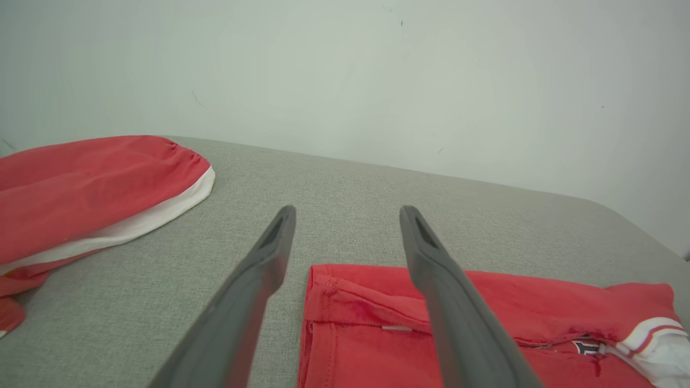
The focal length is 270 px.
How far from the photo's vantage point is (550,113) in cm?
62.3

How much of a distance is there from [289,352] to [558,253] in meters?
0.354

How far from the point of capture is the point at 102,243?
20.9cm

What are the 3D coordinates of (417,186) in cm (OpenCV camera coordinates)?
(11.9, 0.0, 42.0)

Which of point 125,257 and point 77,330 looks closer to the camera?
point 77,330

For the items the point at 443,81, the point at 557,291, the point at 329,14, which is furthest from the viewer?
the point at 443,81

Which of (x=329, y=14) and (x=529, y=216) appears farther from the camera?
(x=329, y=14)

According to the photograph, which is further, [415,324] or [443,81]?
[443,81]

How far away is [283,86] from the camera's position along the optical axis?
22.01 inches

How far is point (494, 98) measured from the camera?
597 mm

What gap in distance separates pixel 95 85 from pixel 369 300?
2.318ft

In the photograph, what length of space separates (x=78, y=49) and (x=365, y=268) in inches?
27.47

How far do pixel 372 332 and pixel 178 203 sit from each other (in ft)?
0.725

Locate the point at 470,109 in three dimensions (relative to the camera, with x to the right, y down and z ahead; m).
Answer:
(0.298, -0.181, 0.608)

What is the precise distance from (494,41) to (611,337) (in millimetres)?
545

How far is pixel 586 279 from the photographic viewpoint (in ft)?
0.976

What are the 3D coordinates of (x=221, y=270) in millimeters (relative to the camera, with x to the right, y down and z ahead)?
(-102, 71, 219)

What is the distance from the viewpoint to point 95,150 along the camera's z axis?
0.250 m

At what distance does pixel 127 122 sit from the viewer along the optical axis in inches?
22.64

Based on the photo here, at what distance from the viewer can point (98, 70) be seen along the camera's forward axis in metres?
0.518

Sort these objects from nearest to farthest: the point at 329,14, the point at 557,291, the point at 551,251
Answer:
the point at 557,291, the point at 551,251, the point at 329,14

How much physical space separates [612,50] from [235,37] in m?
0.815

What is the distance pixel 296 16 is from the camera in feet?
1.619
